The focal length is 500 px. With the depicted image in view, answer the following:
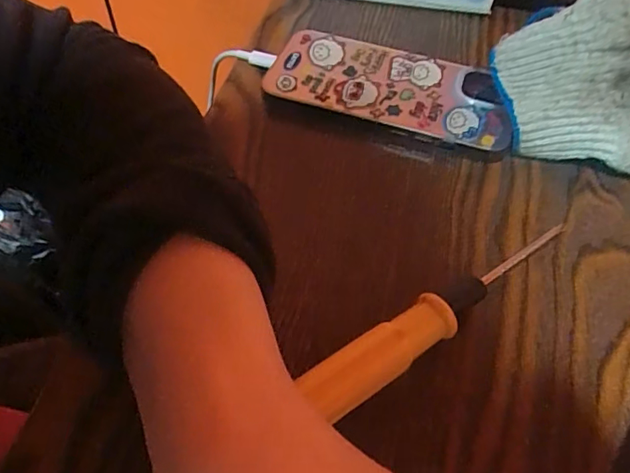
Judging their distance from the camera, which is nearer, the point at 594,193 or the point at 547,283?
the point at 547,283

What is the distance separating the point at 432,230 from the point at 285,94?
0.113 meters

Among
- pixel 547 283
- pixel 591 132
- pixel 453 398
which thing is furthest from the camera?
pixel 591 132

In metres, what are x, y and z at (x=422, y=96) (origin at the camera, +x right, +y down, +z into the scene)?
(0.060, -0.078, 0.280)

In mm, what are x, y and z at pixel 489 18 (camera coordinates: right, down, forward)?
(119, -149, 342)

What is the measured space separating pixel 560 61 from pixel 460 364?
0.158 m

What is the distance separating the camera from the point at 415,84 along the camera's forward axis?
0.286 metres

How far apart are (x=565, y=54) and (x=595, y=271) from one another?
0.351 feet

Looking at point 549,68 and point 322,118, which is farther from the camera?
point 322,118

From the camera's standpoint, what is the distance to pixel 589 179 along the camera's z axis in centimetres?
26.3

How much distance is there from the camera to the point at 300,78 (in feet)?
0.946

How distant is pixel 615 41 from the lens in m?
0.237

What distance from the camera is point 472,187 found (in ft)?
0.846

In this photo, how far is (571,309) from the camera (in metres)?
0.219

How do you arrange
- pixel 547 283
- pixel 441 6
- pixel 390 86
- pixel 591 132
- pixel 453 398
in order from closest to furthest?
pixel 453 398 < pixel 547 283 < pixel 591 132 < pixel 390 86 < pixel 441 6

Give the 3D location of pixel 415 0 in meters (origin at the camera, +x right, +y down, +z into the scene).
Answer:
(0.067, -0.157, 0.334)

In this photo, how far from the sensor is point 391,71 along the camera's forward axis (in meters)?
0.290

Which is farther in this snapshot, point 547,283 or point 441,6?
point 441,6

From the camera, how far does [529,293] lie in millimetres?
222

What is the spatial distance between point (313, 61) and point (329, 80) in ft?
0.072

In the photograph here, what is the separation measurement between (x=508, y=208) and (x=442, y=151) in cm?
4.7

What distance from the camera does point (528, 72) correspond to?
0.251 metres

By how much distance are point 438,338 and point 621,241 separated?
0.115 metres
